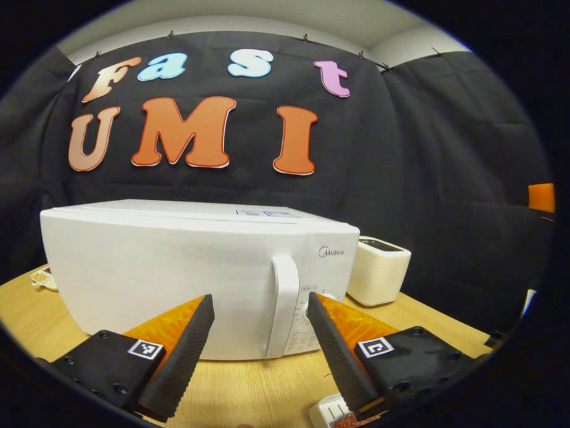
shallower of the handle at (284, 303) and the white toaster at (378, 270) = the handle
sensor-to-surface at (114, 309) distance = 144 mm
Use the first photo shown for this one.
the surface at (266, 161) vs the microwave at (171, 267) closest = the microwave at (171, 267)
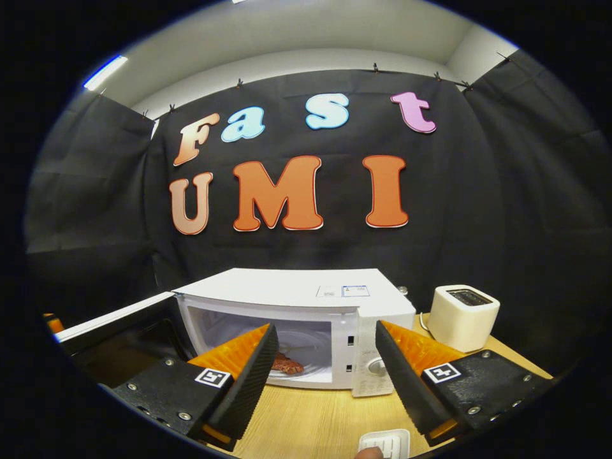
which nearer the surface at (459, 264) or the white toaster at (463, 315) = the white toaster at (463, 315)
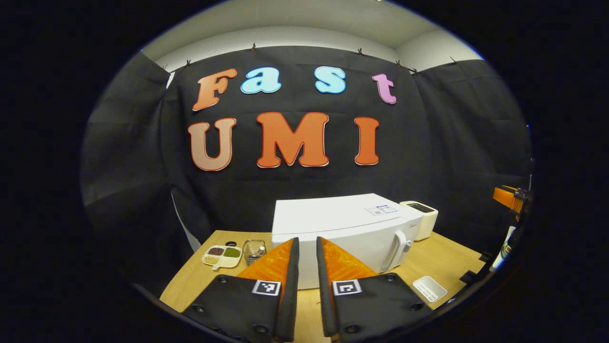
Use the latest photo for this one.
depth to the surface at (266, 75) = 685 mm
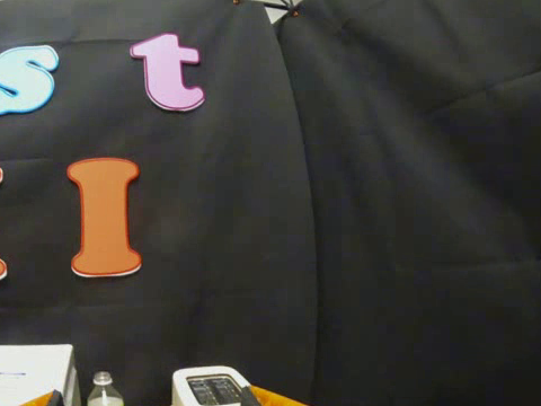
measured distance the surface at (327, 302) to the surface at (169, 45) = 937 mm
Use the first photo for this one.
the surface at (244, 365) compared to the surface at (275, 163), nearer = the surface at (244, 365)
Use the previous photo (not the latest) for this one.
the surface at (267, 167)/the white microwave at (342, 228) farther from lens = the surface at (267, 167)
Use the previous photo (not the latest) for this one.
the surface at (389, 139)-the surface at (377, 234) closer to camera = the surface at (377, 234)
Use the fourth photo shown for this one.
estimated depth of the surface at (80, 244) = 725 mm
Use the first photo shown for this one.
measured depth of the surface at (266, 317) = 198 mm
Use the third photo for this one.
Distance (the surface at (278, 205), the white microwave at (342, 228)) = 253 mm
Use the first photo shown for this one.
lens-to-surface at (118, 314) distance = 145 mm
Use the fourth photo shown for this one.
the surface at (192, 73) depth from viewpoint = 957 mm
